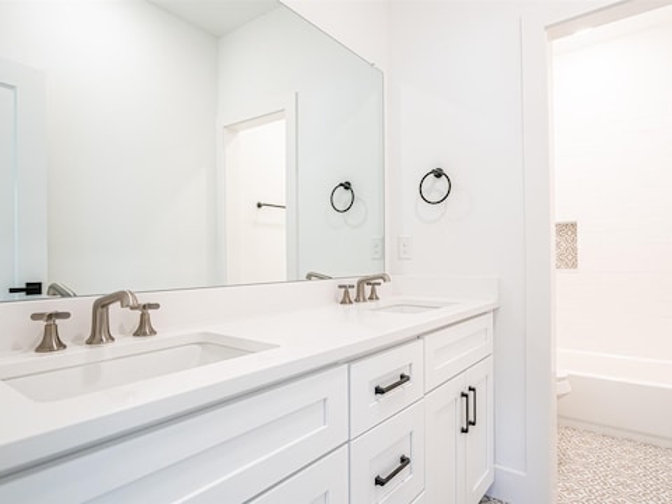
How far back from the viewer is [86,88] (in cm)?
101

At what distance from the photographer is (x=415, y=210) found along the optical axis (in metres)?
1.93

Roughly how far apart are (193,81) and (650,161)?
2995 millimetres

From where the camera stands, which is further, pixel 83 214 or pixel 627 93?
pixel 627 93

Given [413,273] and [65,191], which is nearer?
[65,191]

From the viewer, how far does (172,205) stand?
46.4 inches

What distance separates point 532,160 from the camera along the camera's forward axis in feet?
5.22

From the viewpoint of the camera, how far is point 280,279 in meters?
1.50

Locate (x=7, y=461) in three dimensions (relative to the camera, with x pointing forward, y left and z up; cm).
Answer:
(41, 33, -21)

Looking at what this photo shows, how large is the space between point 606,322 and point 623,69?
71.5 inches

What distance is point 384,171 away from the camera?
2.00 m

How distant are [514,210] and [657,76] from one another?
2.06 m

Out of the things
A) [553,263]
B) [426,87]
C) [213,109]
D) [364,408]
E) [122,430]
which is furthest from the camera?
[426,87]

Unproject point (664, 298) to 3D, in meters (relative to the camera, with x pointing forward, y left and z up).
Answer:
(2.64, -2.24, -0.32)

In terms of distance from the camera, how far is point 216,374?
635 millimetres

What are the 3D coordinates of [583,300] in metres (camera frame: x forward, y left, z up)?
(2.93, -1.86, -0.36)

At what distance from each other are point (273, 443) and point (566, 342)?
2.98 m

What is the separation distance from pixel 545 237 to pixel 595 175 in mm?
1771

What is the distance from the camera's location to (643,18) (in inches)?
102

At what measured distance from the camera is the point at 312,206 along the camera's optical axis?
5.50 ft

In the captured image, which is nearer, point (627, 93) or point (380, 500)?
point (380, 500)

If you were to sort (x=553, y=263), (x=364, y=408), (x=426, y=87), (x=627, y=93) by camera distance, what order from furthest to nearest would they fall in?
(x=627, y=93) > (x=426, y=87) > (x=553, y=263) > (x=364, y=408)

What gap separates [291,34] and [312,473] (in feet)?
4.93
